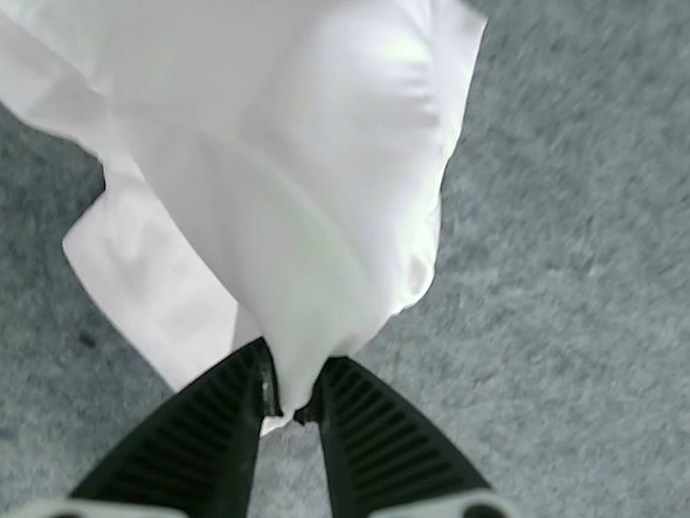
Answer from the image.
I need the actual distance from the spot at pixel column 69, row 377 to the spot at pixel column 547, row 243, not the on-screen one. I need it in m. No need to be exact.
0.23 m.

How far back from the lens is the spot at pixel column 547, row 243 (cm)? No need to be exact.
24 cm.

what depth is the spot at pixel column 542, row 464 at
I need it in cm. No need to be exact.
26 cm.

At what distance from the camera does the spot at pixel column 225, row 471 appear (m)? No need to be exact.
0.09 m.

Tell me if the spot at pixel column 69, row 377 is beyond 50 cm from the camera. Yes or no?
No.

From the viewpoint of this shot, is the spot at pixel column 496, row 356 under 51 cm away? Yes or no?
Yes.

